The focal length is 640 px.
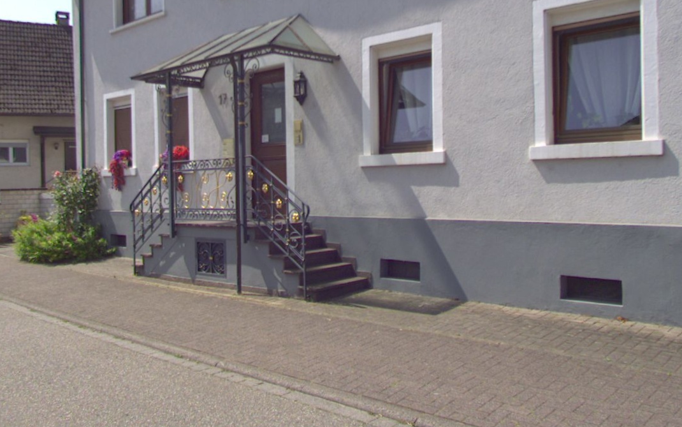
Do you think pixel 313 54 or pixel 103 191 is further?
pixel 103 191

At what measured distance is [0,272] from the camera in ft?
36.2

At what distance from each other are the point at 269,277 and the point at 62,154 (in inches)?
859

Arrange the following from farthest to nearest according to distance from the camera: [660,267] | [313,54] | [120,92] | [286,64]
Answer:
[120,92] → [286,64] → [313,54] → [660,267]

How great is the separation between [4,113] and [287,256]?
21544mm

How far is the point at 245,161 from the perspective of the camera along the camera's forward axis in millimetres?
9868

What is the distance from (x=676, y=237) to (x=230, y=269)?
5197mm

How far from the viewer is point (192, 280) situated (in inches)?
357

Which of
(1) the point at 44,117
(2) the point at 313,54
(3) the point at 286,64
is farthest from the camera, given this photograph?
(1) the point at 44,117

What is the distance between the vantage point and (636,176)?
20.5 feet

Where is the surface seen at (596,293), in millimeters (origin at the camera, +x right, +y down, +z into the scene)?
(2564, 780, 6677)

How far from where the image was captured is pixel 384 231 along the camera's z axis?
8.06 m

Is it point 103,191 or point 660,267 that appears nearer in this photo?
point 660,267

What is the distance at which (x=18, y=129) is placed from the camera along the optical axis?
2571cm

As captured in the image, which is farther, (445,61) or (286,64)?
(286,64)

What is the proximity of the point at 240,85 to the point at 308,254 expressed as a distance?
338cm

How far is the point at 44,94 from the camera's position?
26.3 metres

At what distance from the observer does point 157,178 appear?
30.7 feet

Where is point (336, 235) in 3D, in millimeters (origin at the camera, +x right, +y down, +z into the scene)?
(-73, 287, 8565)

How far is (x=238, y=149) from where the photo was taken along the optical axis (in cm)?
990

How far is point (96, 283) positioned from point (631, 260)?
7.31 m

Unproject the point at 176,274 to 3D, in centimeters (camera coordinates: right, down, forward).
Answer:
(-246, 87, 934)

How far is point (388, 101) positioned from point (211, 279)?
339cm
